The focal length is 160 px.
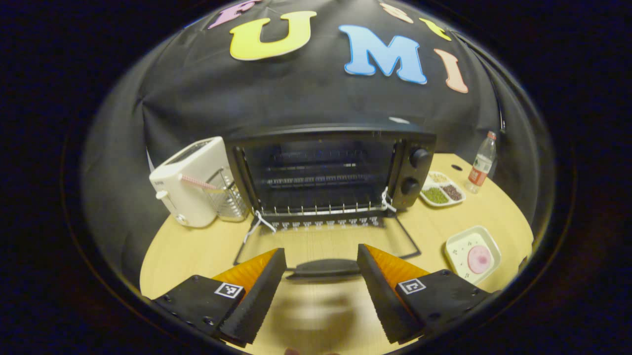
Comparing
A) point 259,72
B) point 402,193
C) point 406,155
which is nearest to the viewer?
point 406,155

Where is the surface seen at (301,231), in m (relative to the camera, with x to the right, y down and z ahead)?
(-0.029, 0.107, 0.277)

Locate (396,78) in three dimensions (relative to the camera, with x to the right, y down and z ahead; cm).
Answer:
(28.3, -41.6, 39.7)

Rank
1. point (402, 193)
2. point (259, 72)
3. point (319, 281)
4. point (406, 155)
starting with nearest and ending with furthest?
point (319, 281) < point (406, 155) < point (402, 193) < point (259, 72)

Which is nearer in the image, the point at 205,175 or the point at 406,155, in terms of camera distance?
the point at 406,155

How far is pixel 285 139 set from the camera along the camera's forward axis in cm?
20.1

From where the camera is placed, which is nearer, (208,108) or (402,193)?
(402,193)

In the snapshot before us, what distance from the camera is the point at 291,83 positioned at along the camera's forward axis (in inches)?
16.05

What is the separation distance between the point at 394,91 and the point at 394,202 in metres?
0.456

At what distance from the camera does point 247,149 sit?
0.223m

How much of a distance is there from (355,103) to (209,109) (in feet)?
1.708

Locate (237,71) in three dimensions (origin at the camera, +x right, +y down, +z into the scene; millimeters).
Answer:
(-265, -412, 350)

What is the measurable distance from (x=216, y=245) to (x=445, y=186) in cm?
59.2

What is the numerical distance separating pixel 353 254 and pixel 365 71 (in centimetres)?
58.4

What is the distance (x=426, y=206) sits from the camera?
0.302 meters

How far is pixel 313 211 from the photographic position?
0.299m

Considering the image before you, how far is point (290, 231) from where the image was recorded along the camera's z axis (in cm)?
27.9

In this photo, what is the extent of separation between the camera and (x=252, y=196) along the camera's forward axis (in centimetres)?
26.9

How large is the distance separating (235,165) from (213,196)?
0.121 metres

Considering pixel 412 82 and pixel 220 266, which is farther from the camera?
pixel 412 82

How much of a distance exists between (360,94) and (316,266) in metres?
0.551

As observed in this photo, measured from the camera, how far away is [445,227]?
0.238 m

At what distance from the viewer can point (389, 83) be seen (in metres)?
0.411
